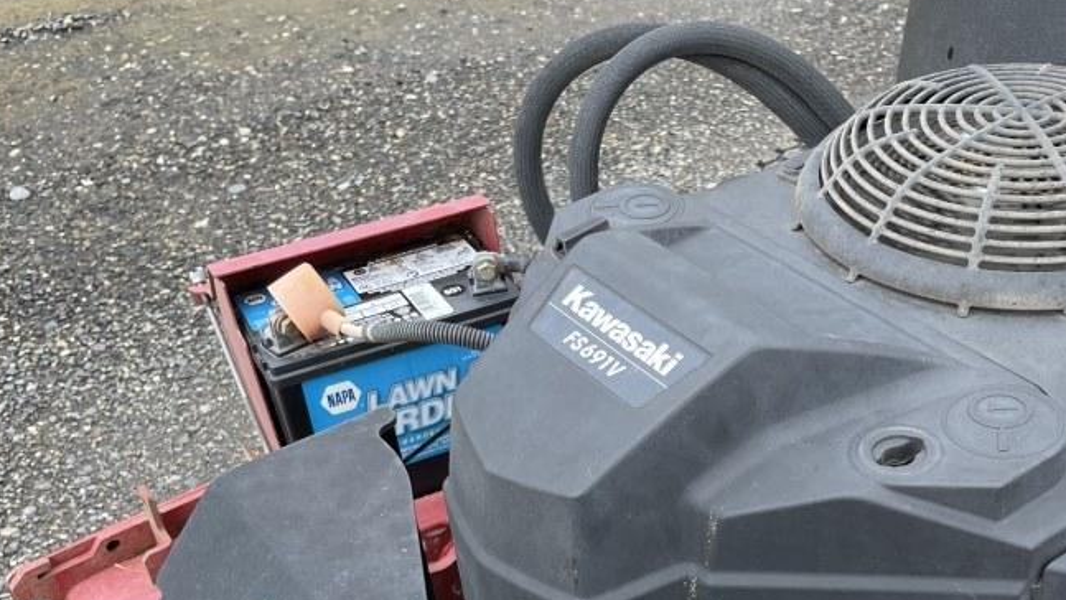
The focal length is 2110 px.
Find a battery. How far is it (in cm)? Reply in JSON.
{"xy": [381, 366], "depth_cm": 142.2}
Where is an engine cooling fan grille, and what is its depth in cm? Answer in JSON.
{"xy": [1022, 190], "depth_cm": 102.9}
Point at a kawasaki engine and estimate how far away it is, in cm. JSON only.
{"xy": [898, 464], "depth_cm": 96.6}
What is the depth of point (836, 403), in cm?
99.1
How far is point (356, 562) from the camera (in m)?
1.12
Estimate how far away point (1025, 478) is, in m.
0.95
